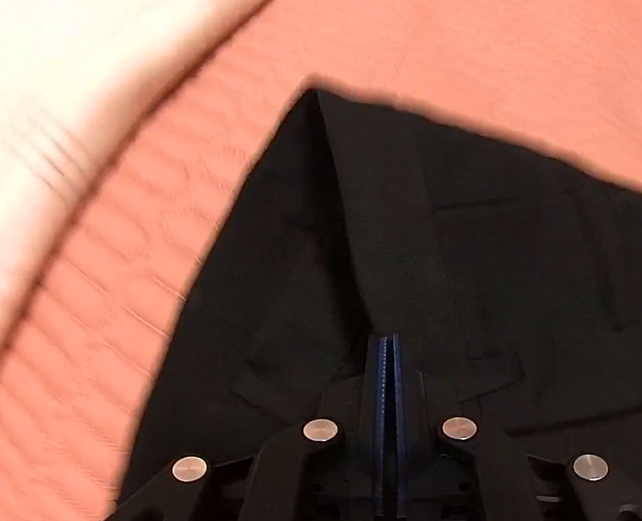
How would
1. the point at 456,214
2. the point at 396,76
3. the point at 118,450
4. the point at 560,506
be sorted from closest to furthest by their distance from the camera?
the point at 560,506 < the point at 118,450 < the point at 456,214 < the point at 396,76

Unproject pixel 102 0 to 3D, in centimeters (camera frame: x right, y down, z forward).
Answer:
(-14.7, -15.7, 20.1)

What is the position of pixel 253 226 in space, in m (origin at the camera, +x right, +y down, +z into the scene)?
(-0.032, -0.016, 0.195)

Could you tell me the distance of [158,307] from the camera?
18.3 cm

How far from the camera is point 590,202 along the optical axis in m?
0.200

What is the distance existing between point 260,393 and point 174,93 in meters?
0.179

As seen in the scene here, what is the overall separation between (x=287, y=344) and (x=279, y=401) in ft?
0.079

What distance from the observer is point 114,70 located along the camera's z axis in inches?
7.50

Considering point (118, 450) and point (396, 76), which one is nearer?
point (118, 450)

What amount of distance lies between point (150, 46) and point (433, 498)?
0.242 m

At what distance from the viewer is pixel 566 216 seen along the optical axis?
0.644 ft

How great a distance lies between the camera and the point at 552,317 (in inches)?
7.09

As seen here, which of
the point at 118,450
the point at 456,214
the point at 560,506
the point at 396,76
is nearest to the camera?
the point at 560,506

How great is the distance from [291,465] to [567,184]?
0.691ft

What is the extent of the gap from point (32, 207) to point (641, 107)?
1.370 feet

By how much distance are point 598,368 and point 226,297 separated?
0.183 metres

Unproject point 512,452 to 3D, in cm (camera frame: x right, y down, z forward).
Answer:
(3.4, 3.7, 6.6)

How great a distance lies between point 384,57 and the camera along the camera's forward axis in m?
0.246

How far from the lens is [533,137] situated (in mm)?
225

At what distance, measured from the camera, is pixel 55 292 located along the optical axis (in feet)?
0.600

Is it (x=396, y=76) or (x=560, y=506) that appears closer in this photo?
(x=560, y=506)

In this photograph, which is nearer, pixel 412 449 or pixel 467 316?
pixel 412 449

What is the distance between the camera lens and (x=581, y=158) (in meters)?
0.222
